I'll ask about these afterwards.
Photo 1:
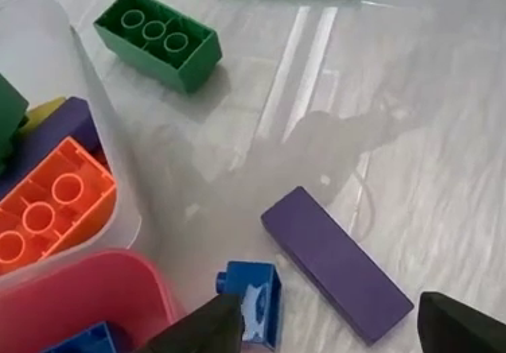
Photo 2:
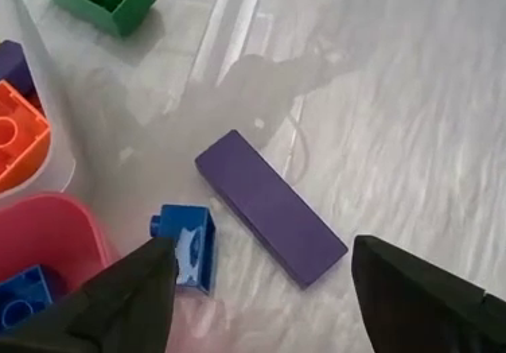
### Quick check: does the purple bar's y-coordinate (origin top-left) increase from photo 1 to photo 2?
no

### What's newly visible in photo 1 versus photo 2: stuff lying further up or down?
up

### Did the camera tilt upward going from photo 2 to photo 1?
yes

